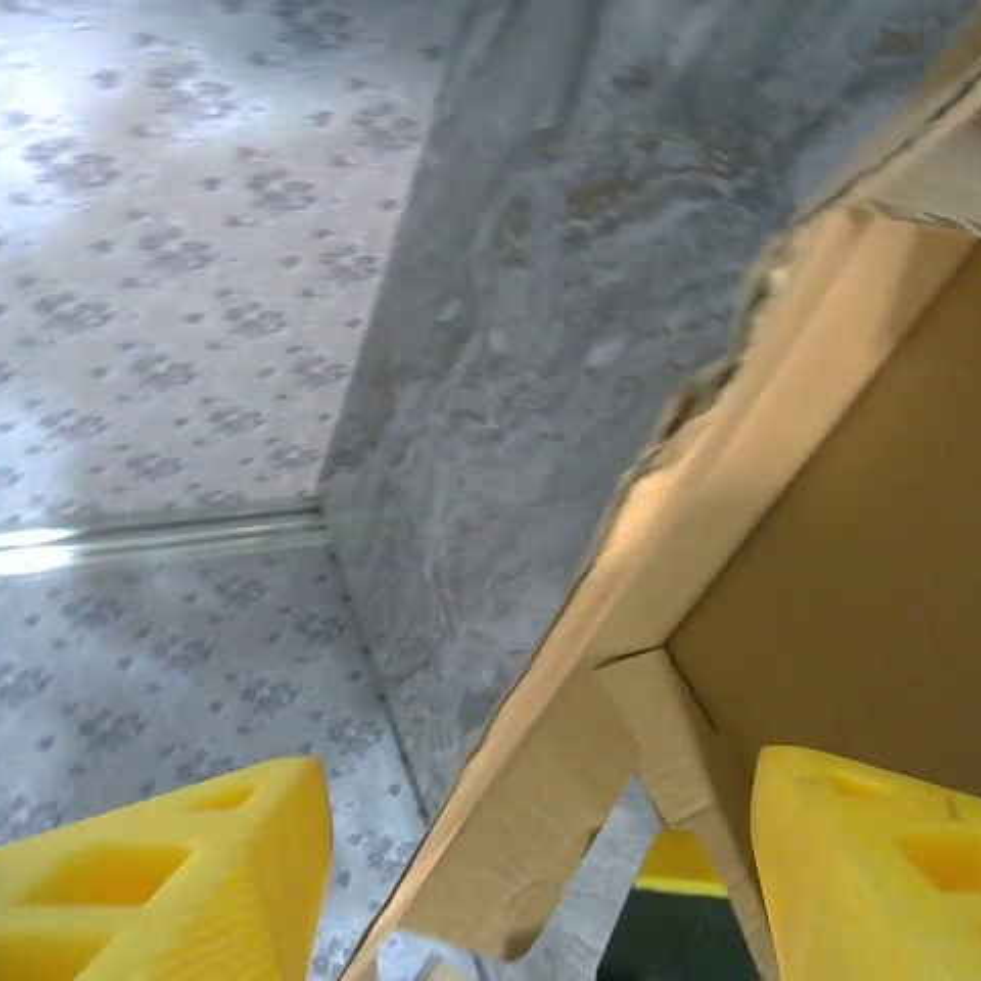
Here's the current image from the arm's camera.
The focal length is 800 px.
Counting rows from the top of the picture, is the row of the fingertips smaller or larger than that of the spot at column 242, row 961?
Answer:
smaller
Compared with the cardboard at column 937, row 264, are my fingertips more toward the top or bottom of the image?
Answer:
bottom
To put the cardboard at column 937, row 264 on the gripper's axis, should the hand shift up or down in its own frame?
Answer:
up
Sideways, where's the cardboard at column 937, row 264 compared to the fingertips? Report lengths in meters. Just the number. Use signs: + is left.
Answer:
-0.138
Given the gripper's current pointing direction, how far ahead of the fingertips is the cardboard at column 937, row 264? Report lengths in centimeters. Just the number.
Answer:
21.0
